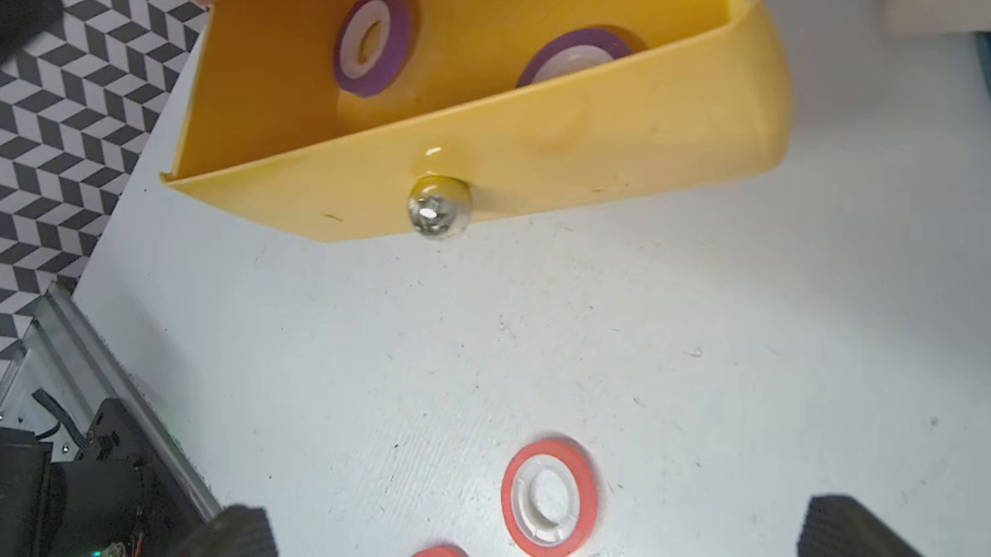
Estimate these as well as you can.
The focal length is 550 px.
> left or right of the jaws: the drawer knob at (439,198)
Left.
> Going 5cm along the direction the fingers point: short of the drawer knob at (439,198) still? True or false?
True.
